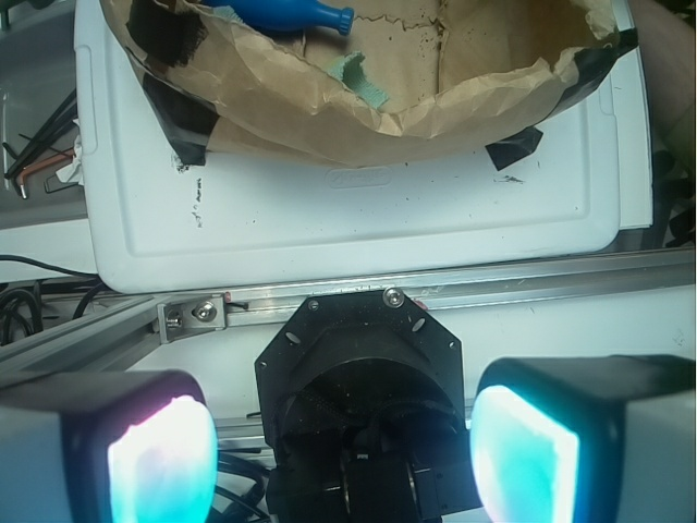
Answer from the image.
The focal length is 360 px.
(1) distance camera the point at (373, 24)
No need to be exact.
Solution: about 25 cm
